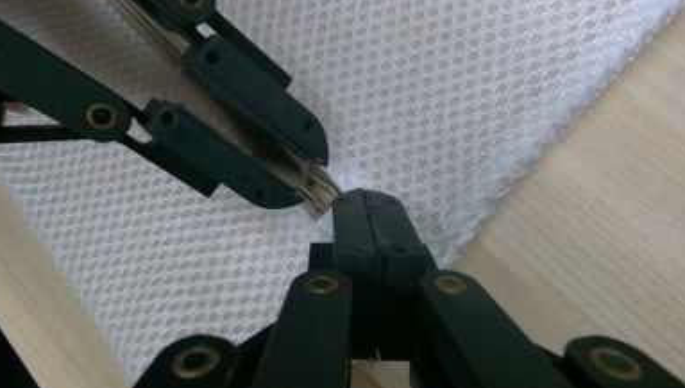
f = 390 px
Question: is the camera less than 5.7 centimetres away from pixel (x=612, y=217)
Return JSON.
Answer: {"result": false}

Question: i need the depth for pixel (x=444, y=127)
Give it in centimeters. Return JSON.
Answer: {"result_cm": 11.1}

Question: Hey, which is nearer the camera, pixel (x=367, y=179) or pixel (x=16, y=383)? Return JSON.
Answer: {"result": "pixel (x=367, y=179)"}

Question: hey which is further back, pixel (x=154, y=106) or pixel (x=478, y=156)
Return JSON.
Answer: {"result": "pixel (x=478, y=156)"}

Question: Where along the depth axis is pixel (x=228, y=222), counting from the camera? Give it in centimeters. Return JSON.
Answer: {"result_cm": 11.7}

